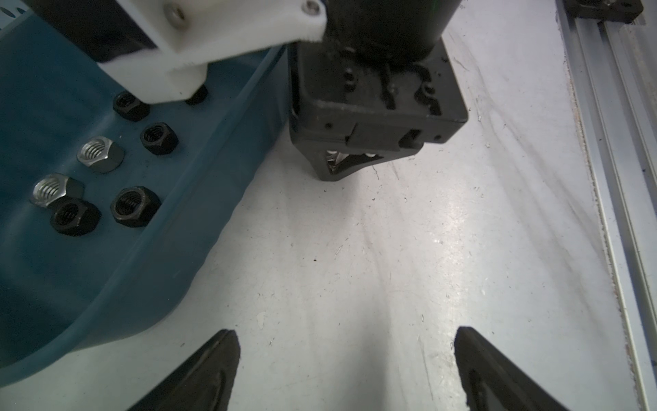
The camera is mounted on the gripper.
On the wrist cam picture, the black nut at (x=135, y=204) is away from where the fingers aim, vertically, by 1.7 cm up.
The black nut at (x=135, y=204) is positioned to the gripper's left.
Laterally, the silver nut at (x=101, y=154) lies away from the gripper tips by 16.8 cm left.
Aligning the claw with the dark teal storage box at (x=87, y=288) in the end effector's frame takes 15.7 cm left and 2.1 cm down.
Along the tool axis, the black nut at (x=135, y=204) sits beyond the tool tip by 7.9 cm.
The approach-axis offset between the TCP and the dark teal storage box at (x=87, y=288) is 4.4 cm.
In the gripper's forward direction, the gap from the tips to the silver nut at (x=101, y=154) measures 10.0 cm.
